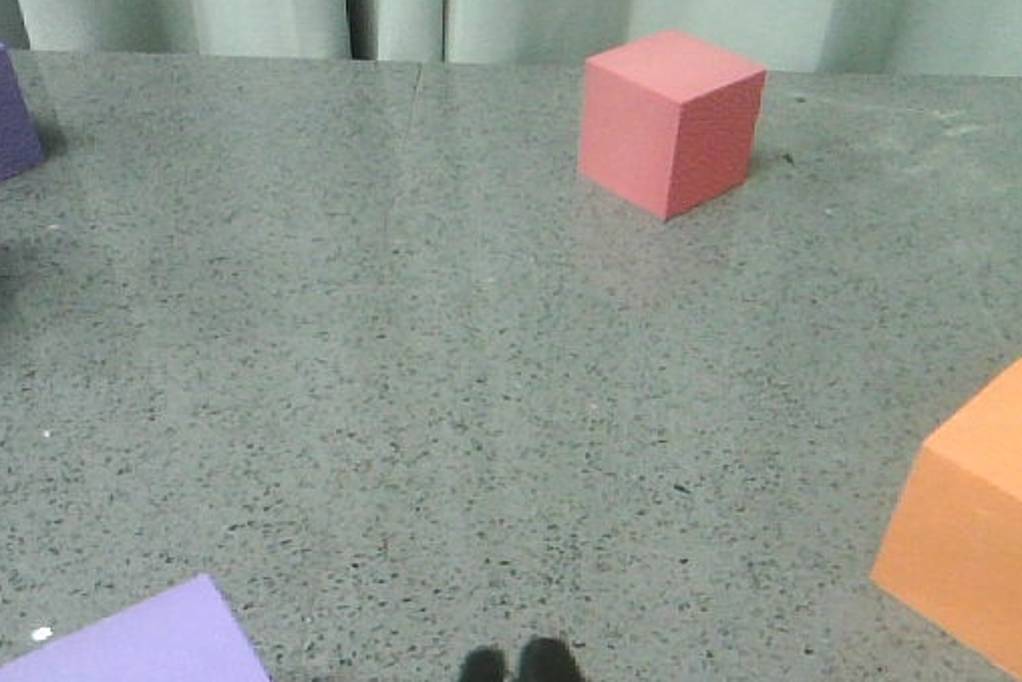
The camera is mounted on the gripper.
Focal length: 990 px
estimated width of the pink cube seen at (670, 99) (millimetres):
86
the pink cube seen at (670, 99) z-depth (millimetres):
446
